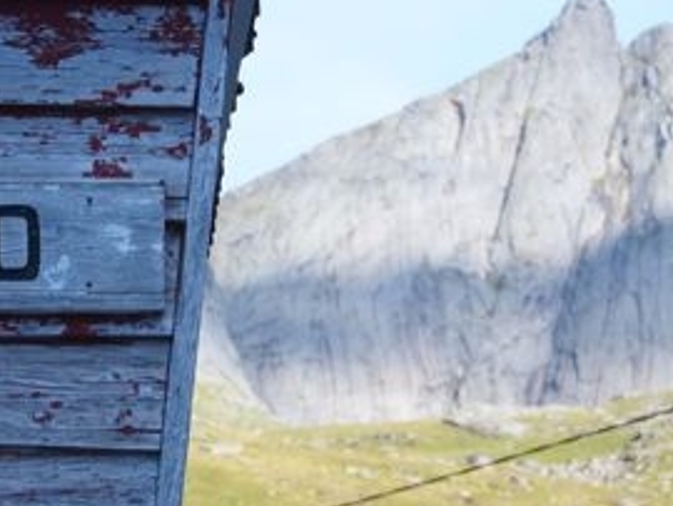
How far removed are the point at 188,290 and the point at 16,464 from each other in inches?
16.9

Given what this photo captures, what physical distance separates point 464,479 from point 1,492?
4118 centimetres

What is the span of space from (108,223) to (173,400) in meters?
0.33

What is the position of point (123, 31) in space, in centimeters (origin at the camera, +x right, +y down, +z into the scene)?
(-38, -39, 343)

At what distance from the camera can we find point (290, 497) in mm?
36090

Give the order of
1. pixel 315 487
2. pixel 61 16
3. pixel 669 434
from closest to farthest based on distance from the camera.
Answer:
1. pixel 61 16
2. pixel 315 487
3. pixel 669 434

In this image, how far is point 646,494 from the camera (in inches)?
1822

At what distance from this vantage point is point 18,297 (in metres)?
3.37

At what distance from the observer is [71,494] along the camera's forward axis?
11.1 feet

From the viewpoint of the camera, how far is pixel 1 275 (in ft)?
11.0

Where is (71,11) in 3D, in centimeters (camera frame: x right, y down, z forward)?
(-47, -43, 343)

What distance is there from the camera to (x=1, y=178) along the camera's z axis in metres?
3.38

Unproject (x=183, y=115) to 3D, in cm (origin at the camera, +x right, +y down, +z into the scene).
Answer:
(-27, -24, 344)

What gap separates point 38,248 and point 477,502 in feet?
119

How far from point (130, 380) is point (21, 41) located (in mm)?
626

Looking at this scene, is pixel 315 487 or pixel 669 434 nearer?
pixel 315 487

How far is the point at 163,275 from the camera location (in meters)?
3.40

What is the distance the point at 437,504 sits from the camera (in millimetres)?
37890

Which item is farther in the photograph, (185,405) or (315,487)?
(315,487)

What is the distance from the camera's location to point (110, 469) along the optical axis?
3397mm

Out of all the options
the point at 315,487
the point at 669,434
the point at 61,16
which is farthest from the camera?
the point at 669,434

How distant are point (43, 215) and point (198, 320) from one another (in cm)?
34
